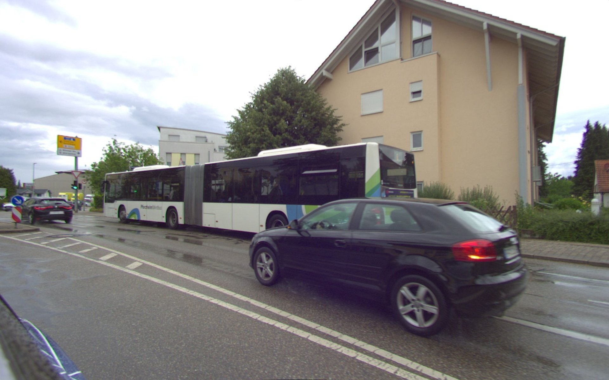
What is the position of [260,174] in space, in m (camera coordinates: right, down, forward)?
(-1.68, -0.58, 13.49)

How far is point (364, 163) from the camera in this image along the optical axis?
9933 millimetres

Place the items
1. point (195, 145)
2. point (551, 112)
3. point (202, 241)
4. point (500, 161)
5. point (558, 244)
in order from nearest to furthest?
point (558, 244)
point (202, 241)
point (500, 161)
point (551, 112)
point (195, 145)

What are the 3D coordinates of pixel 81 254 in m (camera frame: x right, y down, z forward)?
(-5.52, 1.61, 8.01)

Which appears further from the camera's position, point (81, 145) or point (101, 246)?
point (81, 145)

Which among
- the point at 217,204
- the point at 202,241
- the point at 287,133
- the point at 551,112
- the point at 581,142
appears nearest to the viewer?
the point at 217,204

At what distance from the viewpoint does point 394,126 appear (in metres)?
18.4

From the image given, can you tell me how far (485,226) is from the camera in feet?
9.89

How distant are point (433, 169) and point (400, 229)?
5109 millimetres

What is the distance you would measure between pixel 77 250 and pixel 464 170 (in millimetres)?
16854

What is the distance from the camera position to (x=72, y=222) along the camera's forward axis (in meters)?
17.2

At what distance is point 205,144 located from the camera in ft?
162

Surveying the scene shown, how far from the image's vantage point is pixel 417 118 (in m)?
17.7

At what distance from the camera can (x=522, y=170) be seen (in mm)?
14702

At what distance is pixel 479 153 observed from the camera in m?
16.3

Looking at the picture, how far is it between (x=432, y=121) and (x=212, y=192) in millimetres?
12294

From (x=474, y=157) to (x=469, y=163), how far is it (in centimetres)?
36

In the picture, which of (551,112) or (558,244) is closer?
(558,244)

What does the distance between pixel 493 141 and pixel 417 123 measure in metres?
3.80

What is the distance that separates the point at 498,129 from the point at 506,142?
713mm

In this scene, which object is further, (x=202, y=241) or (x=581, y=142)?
(x=581, y=142)

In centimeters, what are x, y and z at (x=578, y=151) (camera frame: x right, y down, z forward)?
(5024, -655, 5716)

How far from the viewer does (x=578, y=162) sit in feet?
187
